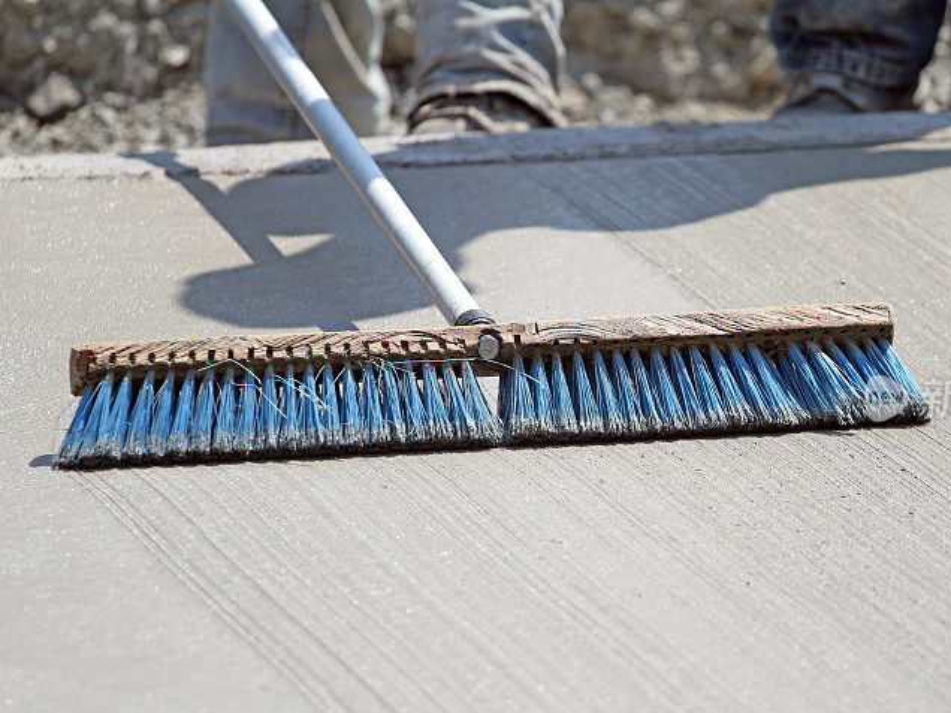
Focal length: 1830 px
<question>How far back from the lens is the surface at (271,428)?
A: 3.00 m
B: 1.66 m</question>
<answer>B</answer>
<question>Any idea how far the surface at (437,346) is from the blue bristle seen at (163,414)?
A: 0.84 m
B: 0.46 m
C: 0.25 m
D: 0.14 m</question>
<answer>C</answer>
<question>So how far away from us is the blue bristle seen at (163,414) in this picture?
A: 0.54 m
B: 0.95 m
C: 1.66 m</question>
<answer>C</answer>
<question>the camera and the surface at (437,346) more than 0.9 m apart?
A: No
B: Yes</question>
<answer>B</answer>
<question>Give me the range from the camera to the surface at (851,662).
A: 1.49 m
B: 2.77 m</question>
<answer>A</answer>
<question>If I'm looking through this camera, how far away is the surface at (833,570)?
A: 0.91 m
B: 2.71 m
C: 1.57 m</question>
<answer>C</answer>
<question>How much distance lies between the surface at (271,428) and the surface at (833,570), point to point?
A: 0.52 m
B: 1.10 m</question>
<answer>A</answer>
